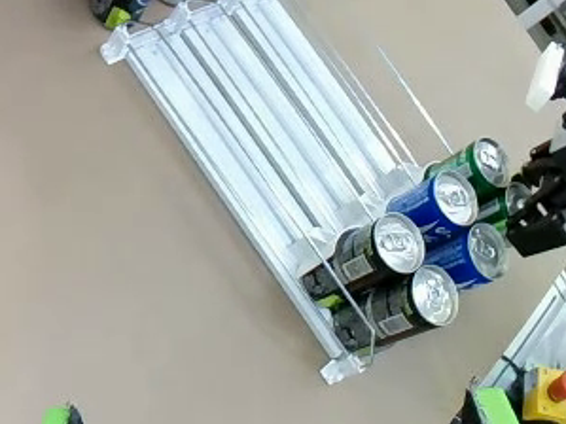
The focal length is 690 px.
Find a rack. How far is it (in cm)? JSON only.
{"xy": [271, 112], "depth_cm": 68.4}
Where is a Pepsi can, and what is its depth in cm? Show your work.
Pixel: (443, 207)
Opposite edges: (421, 183), (453, 237)
Size in pixels = √((453 − 421)² + (237 − 183)²) = 63 px
True size ≈ 5.4 cm
Depth = focal length × true size ÷ size in pixels = 690 × 5.4 ÷ 63 = 59.1 cm
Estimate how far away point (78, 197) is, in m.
0.56
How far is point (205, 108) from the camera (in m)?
0.65
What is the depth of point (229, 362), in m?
0.58
